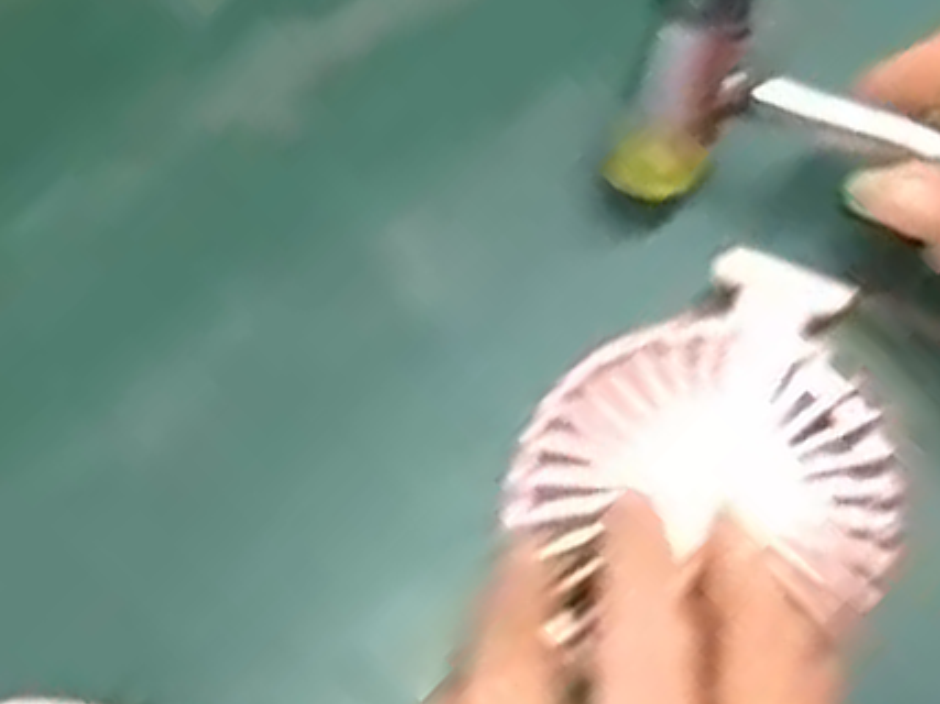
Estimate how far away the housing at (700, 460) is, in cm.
39.1
